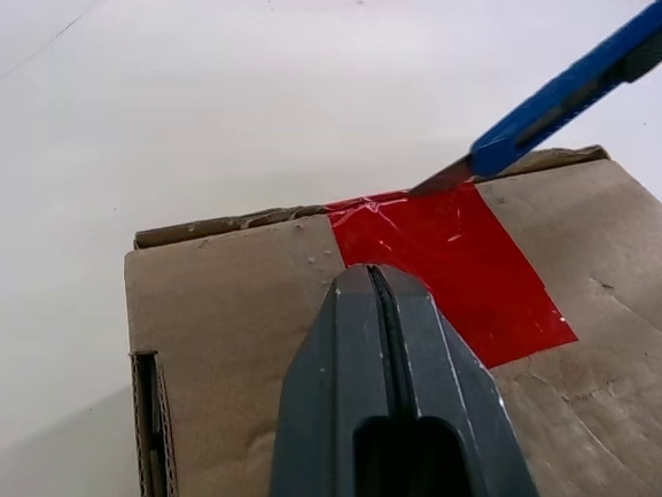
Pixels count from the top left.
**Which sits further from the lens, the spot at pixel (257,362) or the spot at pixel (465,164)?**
spot at pixel (465,164)

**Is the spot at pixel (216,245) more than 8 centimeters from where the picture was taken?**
yes

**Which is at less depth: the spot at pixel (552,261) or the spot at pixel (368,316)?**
spot at pixel (368,316)

